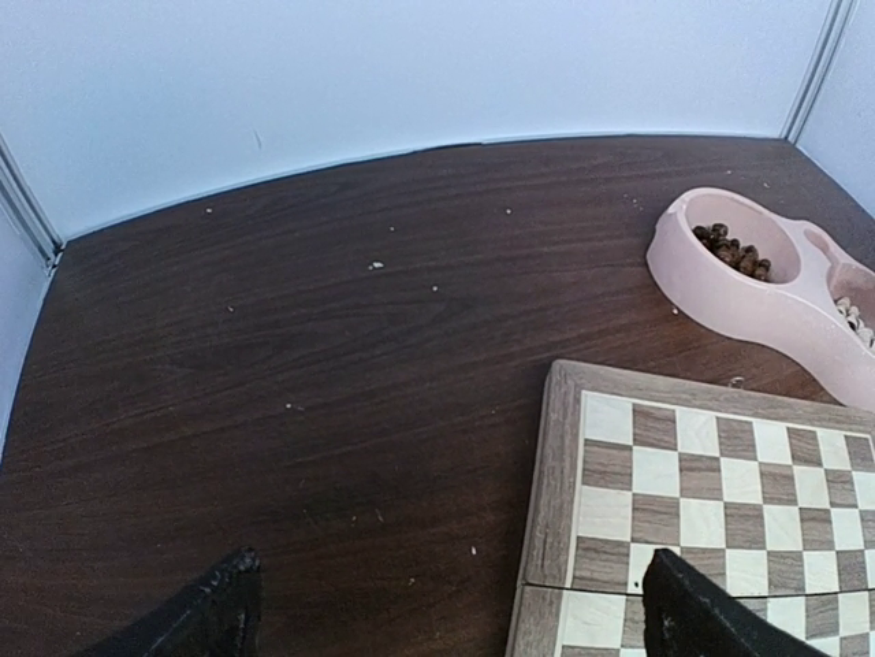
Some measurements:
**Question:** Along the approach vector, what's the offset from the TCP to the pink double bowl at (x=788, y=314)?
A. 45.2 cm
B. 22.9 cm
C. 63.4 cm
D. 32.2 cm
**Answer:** B

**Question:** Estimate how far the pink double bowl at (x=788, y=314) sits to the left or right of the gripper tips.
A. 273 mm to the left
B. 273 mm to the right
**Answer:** B

